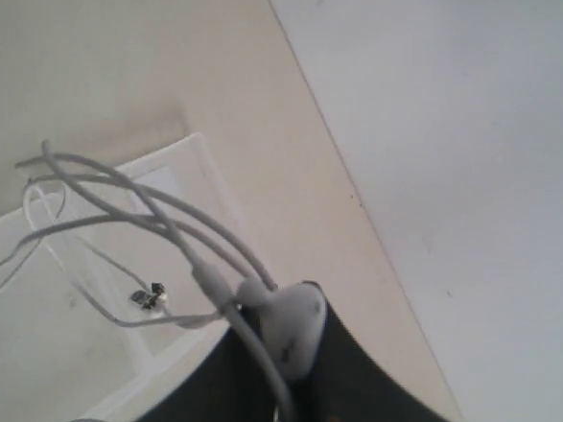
Give me the range from the camera to point (57, 400).
A. 16.1 in
B. 9.6 in
C. 27.1 in
Answer: B
What is the range offset of point (405, 224) behind point (556, 16)?
A. 22.9 in
B. 5.2 in
C. 11.0 in
Answer: B
I want to know how far point (317, 220) is from the camera.
A. 14.9 in
B. 7.8 in
C. 55.0 in
D. 28.6 in
Answer: A
Judge whether point (540, 37) lies more than 20 in away from the camera.
A. No
B. Yes
Answer: A
Estimate depth: point (81, 308).
A. 4.7 in
B. 2.2 in
C. 21.9 in
D. 10.2 in
Answer: D
Say the depth of point (396, 148).
A. 8.8 in
B. 13.7 in
Answer: B
